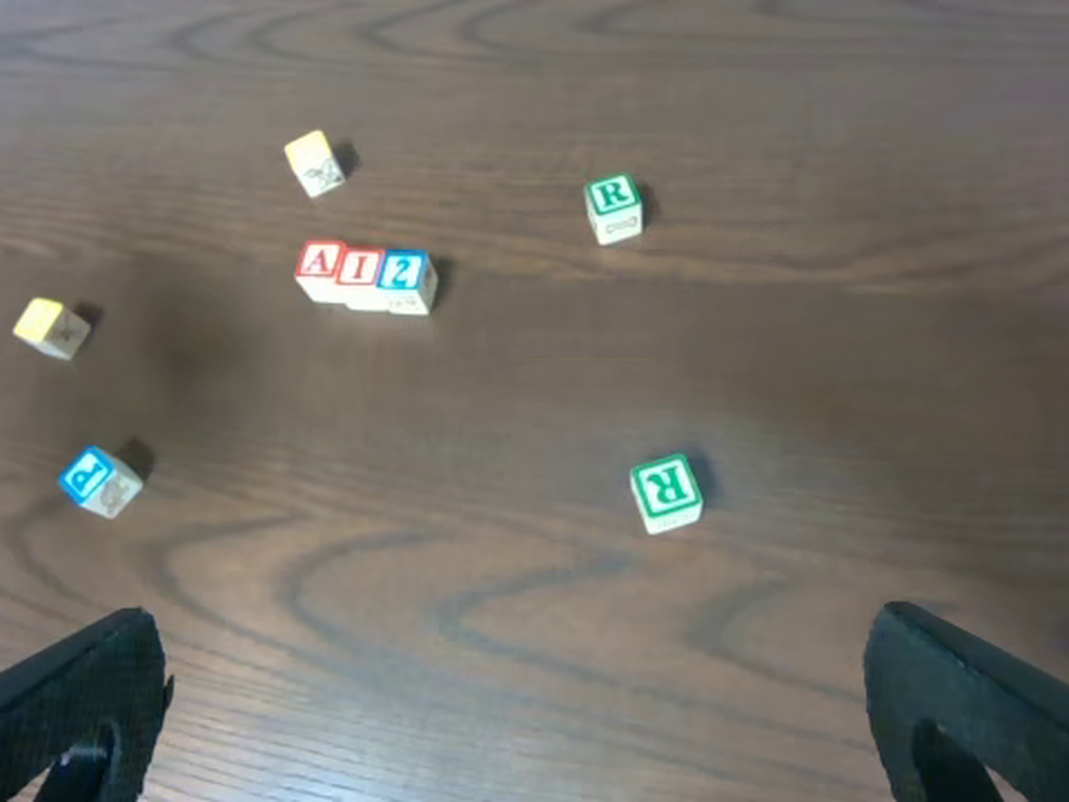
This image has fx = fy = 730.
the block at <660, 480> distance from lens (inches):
15
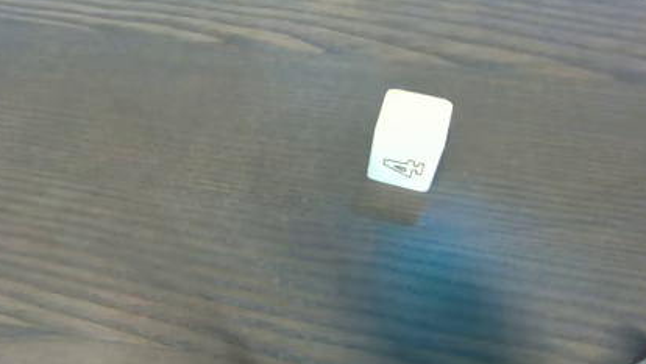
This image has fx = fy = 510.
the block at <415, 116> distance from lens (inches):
8
